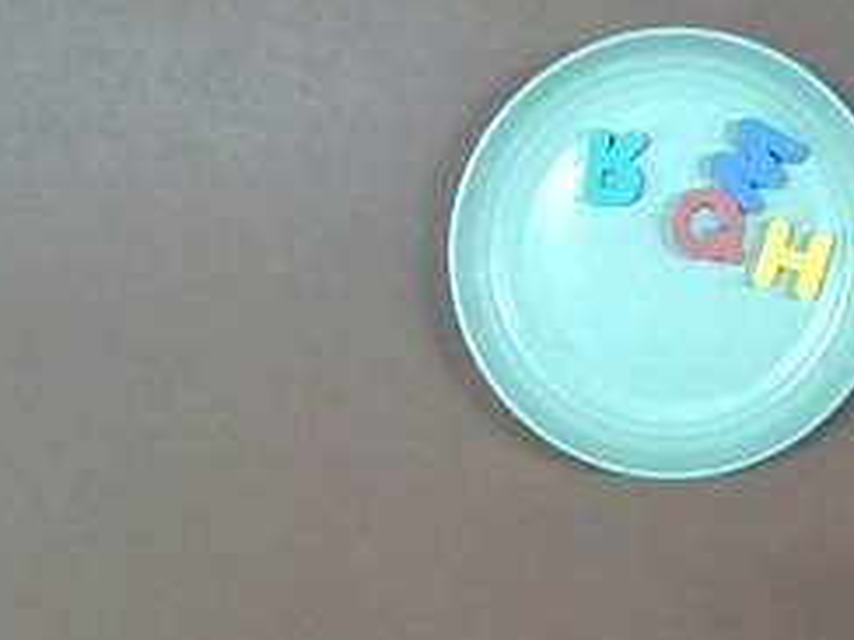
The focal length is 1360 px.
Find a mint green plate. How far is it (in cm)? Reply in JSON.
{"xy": [649, 358], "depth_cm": 63.2}
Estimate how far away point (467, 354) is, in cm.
64.1
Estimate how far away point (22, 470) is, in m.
0.656
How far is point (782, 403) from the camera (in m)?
0.624
